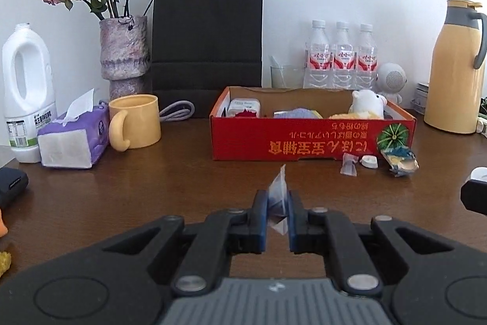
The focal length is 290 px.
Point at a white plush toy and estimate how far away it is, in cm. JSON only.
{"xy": [366, 100], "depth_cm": 50.2}
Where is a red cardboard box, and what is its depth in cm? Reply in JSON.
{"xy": [265, 137], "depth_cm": 44.1}
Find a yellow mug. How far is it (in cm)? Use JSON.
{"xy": [134, 116], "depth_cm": 46.3}
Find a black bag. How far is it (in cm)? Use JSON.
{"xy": [206, 24], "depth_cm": 61.0}
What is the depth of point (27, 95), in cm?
38.4
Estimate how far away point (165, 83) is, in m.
0.639
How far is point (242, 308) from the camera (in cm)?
5.1
